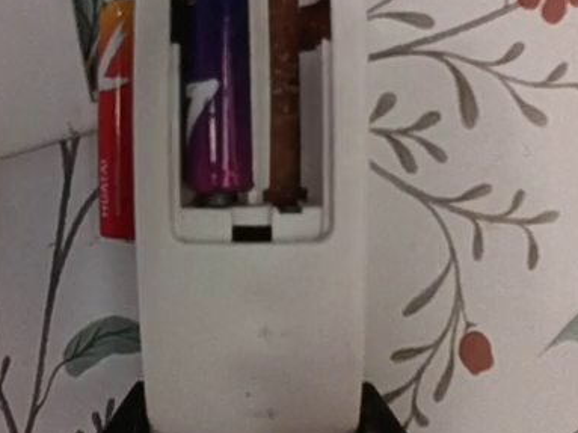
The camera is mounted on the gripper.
Which direction, left or right as seen in the image, should the red battery @ 116,208 be nudged to get it farther from the purple battery @ 218,128? Return JSON. -> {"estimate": "left"}
Which way does the purple battery @ 218,128 slide in the picture if it's pulled away from the red battery @ 116,208, left or right? Return JSON. -> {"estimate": "right"}
